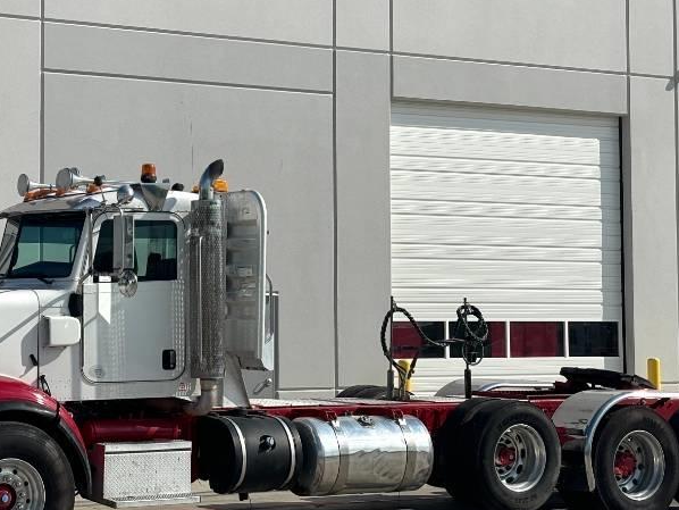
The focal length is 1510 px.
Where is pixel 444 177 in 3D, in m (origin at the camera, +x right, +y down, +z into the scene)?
(1.58, -1.17, 22.83)

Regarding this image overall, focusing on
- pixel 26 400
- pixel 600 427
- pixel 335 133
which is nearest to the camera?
pixel 26 400

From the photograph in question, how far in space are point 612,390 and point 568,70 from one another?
29.7 feet

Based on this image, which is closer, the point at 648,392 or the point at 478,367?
the point at 648,392

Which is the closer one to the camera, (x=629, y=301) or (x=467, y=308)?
(x=467, y=308)

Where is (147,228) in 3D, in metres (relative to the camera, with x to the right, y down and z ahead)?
(-1.63, -0.22, 12.73)

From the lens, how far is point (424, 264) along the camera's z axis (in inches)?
888

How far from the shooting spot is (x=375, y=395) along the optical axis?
15752 mm

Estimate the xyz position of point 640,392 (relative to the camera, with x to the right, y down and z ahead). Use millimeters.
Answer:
(3077, 1401, 15722)

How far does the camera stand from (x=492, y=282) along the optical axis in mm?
23178

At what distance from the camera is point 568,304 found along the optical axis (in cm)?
2393

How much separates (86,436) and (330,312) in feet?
30.4

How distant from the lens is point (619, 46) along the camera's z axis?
24.4 meters

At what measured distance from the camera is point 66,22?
64.6ft

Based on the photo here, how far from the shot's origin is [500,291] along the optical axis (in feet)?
76.2

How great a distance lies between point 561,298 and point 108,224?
41.6 ft

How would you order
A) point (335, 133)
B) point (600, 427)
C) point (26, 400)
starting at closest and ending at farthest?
point (26, 400)
point (600, 427)
point (335, 133)

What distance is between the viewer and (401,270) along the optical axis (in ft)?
73.3

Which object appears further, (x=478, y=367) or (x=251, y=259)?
(x=478, y=367)

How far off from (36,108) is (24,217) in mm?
6671

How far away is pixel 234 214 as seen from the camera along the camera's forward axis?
13.2 metres

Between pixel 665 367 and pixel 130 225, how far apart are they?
14.0 metres

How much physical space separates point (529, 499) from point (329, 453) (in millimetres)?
2167
